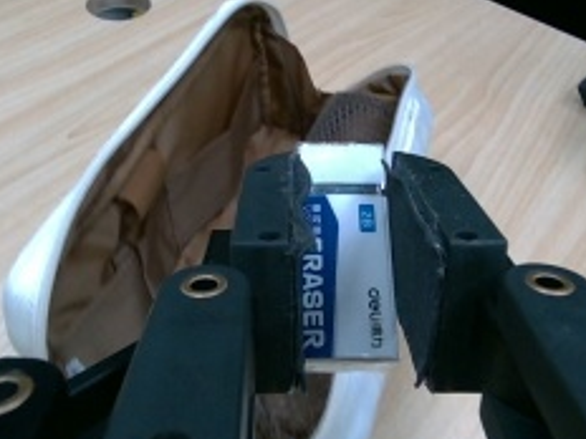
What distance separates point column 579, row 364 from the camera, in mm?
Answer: about 61 mm
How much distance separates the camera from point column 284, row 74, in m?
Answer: about 0.314 m
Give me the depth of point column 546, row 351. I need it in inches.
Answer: about 2.5 in
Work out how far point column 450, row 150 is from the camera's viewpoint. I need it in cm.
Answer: about 36.4 cm
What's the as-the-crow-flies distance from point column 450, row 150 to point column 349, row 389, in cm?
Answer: about 23.8 cm
